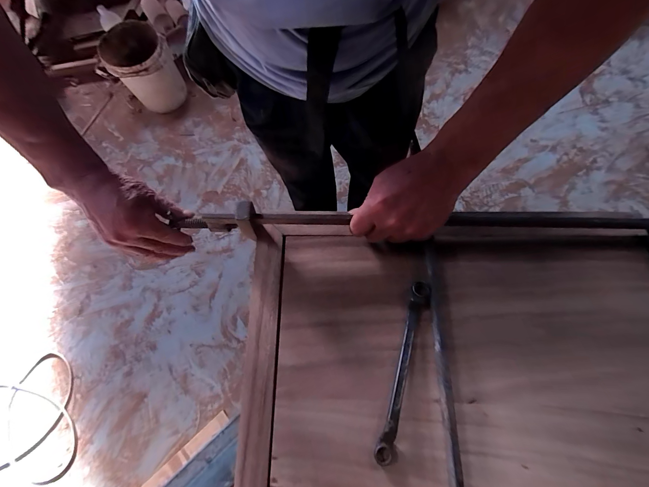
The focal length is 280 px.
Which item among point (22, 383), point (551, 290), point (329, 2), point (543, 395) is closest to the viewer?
point (329, 2)

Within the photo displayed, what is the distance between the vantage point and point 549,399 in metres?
0.32

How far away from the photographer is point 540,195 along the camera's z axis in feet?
3.83

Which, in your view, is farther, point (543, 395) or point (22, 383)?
point (22, 383)

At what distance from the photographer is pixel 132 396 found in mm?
995

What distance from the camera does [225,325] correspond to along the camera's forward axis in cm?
105.9

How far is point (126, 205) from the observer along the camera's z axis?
0.33 meters

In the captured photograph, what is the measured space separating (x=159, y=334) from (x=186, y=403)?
0.845 ft

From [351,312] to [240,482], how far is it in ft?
0.69

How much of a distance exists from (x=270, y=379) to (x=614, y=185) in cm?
156.5

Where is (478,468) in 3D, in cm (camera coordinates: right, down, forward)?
(15.8, 23.2, 29.2)

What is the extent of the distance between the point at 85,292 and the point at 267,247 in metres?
1.11

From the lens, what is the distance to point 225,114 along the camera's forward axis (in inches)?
51.29

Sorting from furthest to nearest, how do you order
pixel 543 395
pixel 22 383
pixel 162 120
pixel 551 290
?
pixel 162 120
pixel 22 383
pixel 551 290
pixel 543 395

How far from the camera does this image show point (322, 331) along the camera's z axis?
0.34 metres

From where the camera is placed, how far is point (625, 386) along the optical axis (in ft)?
1.04

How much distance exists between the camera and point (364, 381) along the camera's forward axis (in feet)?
1.05

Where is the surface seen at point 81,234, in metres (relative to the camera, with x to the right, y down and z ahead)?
(-0.993, -0.036, 1.160)

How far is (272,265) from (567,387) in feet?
1.21

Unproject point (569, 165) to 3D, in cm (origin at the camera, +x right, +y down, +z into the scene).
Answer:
(104.6, -33.2, 121.3)

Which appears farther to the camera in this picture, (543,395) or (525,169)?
(525,169)

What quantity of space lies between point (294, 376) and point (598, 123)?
1.66 metres

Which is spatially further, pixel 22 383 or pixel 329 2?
pixel 22 383
